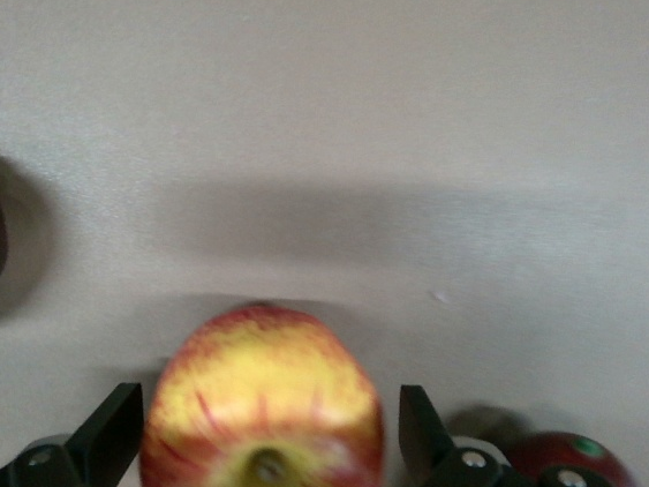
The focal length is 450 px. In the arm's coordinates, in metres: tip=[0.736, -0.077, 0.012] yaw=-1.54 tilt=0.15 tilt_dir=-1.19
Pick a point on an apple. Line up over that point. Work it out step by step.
Apple: at (262, 416)
Where the gripper would land: (270, 410)
Gap right in the image ≈ -0.005 m
Gap up in the image ≈ 0.020 m
Image right, in the arm's axes = (cos(yaw), sin(yaw)) = (cos(-1.54), sin(-1.54)) = (0.031, -1.000)
Image up, in the arm's axes = (-sin(yaw), cos(yaw)) = (1.000, 0.031)
Move = gap right × image right + gap up × image up = -0.005 × (0.031, -1.000) + 0.020 × (1.000, 0.031) = (0.020, 0.006) m
Goal = tip + move = (0.736, -0.077) + (0.020, 0.006) = (0.756, -0.071) m
Length of the move = √(0.020² + 0.006²) = 0.021 m
Lined up to begin with (within 0.02 m)? 0.021 ≥ 0.02, so no
